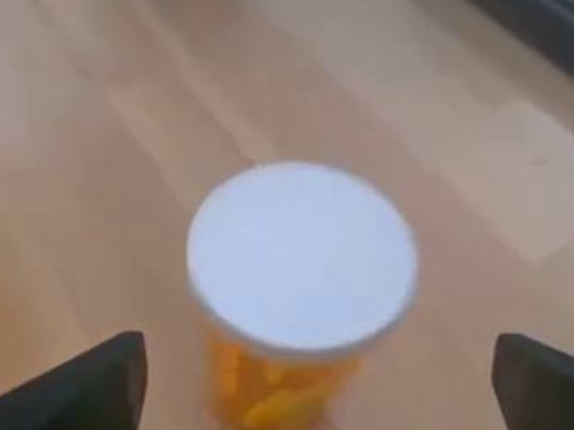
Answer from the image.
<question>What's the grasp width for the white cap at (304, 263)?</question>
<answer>around 48 mm</answer>
